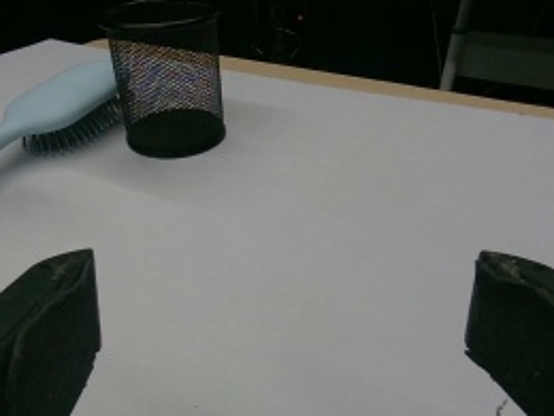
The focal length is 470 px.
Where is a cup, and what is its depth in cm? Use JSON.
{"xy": [158, 28], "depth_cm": 29.8}
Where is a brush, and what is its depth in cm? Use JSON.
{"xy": [58, 116], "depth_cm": 35.3}
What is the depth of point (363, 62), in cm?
177.0
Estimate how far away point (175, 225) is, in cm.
29.1
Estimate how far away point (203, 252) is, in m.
0.269
